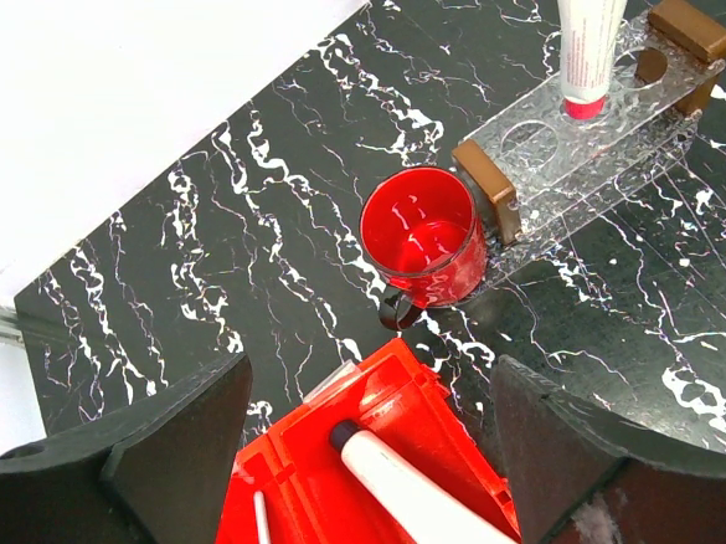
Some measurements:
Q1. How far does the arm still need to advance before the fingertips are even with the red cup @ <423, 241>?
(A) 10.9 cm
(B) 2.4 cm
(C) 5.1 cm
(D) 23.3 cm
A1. (D)

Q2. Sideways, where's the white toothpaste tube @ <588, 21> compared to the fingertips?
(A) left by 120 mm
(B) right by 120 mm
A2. (B)

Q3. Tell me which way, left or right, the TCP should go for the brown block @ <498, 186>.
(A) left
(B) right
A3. (B)

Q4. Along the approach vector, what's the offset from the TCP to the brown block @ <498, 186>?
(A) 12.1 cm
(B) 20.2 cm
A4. (B)

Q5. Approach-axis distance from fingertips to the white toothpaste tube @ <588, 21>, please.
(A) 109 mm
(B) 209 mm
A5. (B)

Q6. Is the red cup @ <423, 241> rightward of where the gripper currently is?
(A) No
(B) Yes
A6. (B)

